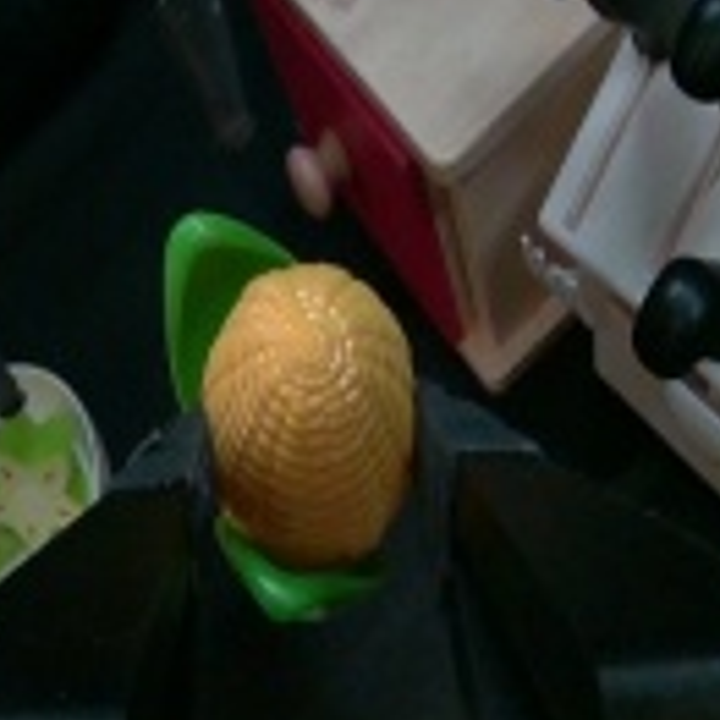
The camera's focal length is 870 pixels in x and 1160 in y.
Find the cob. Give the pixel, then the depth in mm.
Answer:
(310, 420), 125 mm
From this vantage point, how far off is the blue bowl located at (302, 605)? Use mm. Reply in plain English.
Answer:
The camera can't see the blue bowl from here.
